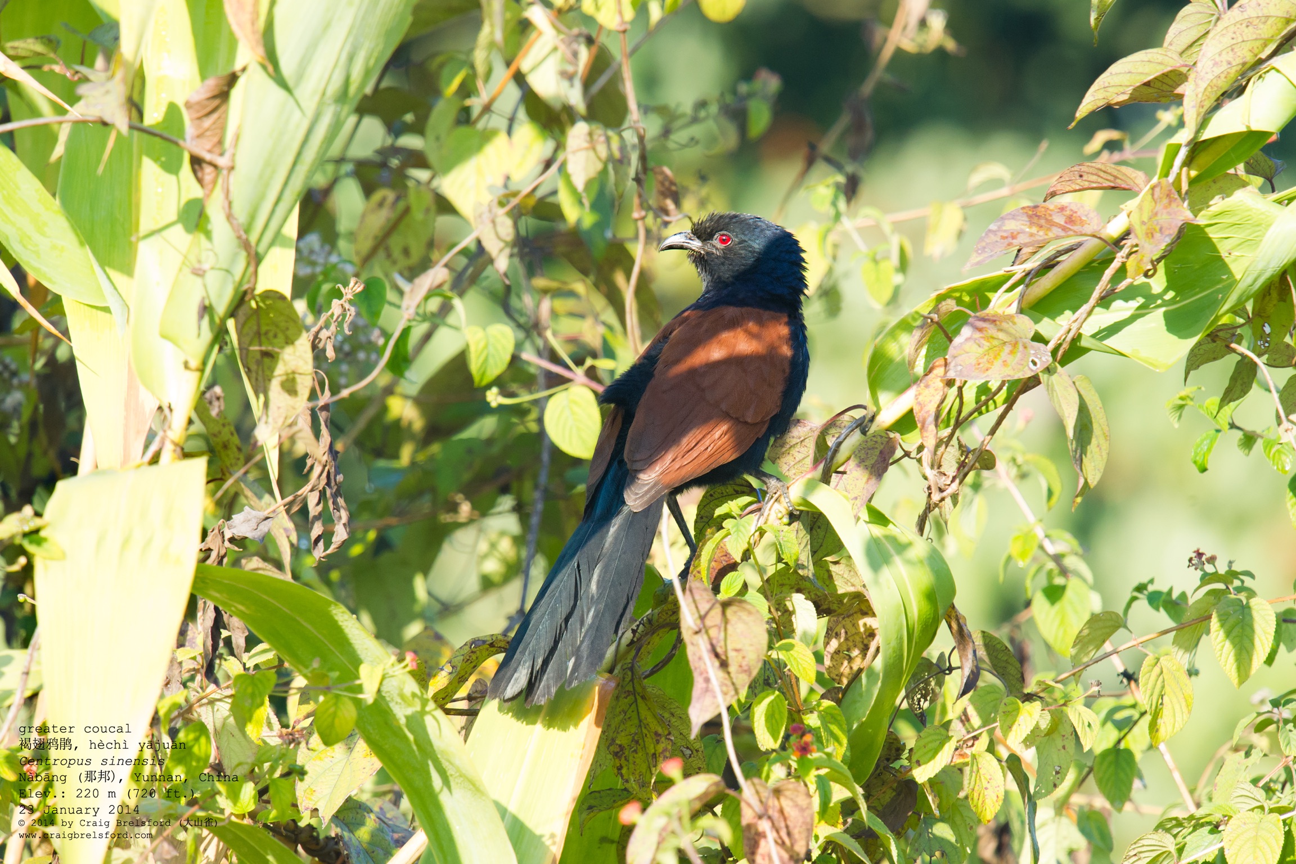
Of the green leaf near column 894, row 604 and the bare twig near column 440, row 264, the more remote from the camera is the bare twig.
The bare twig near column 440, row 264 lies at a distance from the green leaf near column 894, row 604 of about 51 centimeters.
